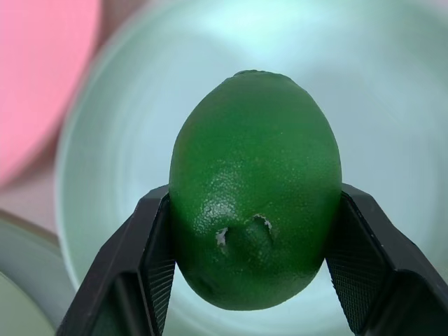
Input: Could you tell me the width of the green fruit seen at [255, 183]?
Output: roughly 0.048 meters
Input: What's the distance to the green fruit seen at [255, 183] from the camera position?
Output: It's roughly 0.067 meters from the lens.
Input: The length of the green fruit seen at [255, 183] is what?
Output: Somewhere around 0.071 meters.
